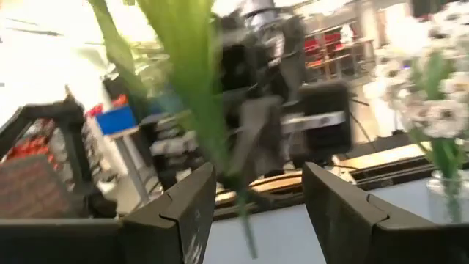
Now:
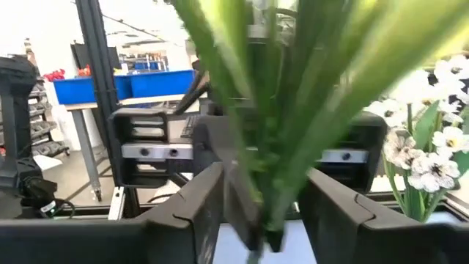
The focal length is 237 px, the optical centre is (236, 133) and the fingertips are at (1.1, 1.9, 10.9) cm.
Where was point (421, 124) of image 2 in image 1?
[429, 75]
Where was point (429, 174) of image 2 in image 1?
[442, 120]
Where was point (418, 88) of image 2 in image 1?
[420, 42]
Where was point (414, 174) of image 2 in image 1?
[430, 124]
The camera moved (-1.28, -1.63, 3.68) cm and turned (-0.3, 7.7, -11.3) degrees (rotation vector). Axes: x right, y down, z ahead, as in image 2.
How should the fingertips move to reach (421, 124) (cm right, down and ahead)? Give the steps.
Match in image 1: (429, 75)
Lens distortion: small
Without the rotation = (429, 75) rotated by (0.3, -7.7, 11.3) degrees = (388, 112)
Parallax in x = 388 − 421 = -33 px
Pixels from centre = 388 − 236 = 152 px
Depth = (focal length × move right − pixels from centre × move ahead) ÷ parallax = (237 × (-1.28) − 152 × 3.68) ÷ (-33) = (-303.36 − 559.36) ÷ (-33) = -862.72 ÷ (-33) = 26.1 cm
Right of the camera = (x − centre x) × depth ÷ focal length = (421 − 236) × 26.1 ÷ 237 = 20.4 cm
Down from the camera = (y − centre y) × depth ÷ focal length = (124 − 133) × 26.1 ÷ 237 = -1.0 cm
From the fingertips = (right, down, depth) − fingertips = (20.4, -1.0, 26.1) − (1.1, 1.9, 10.9) = (19.3, -2.9, 15.2) cm
Between the fingers? no
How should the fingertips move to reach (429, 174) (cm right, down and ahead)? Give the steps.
Match in image 1: (442, 120)
Lens distortion: small
Without the rotation = (442, 120) rotated by (0.3, -7.7, 11.3) degrees = (391, 154)
Parallax in x = 391 − 429 = -38 px
Pixels from centre = 391 − 236 = 155 px
Depth = (focal length × move right − pixels from centre × move ahead) ÷ parallax = (237 × (-1.28) − 155 × 3.68) ÷ (-38) = (-303.36 − 570.4) ÷ (-38) = -873.76 ÷ (-38) = 23.0 cm
Right of the camera ≈ 18.9 cm
Down from the camera ≈ 4.0 cm
From the fingertips = (right, down, depth) − fingertips = (18.9, 4.0, 23.0) − (1.1, 1.9, 10.9) = (17.8, 2.1, 12.1) cm
Between the fingers? no
